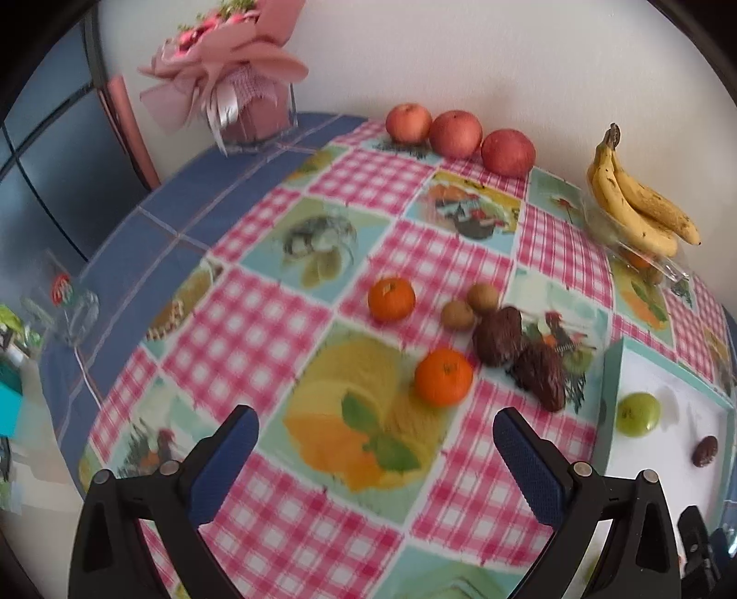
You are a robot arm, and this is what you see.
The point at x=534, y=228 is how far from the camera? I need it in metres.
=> About 0.265 metres.
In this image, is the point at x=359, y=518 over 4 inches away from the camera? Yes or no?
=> Yes.
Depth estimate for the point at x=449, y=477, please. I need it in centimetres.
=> 16.3 centimetres from the camera.
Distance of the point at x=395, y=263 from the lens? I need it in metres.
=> Somewhere near 0.246 metres.
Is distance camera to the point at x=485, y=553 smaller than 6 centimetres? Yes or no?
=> No.
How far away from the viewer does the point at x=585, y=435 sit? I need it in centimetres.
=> Its depth is about 16.6 centimetres.
